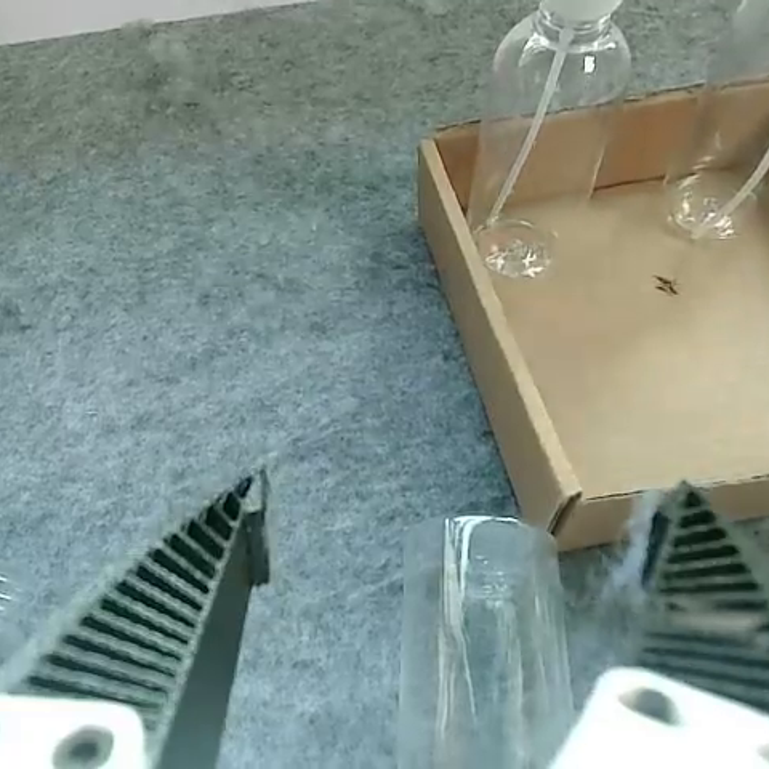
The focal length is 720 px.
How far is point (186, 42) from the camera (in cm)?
38.2
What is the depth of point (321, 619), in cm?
21.4
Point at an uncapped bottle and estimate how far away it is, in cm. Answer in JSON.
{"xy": [487, 641], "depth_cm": 20.7}
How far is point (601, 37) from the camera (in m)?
0.201
